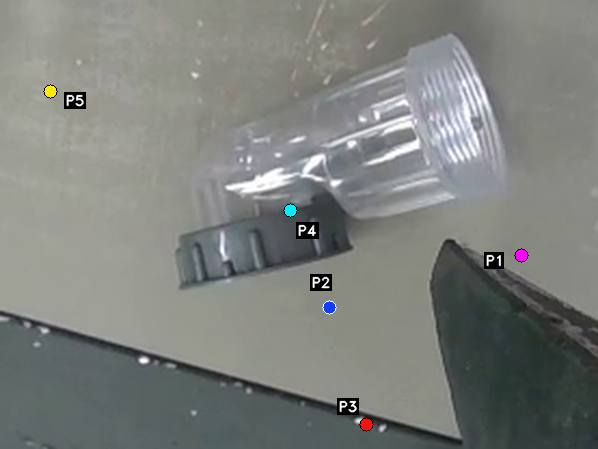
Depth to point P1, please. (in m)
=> 0.344 meters
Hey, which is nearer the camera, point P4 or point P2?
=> Point P4
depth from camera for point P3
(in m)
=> 0.381 meters
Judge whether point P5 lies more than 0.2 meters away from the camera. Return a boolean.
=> True
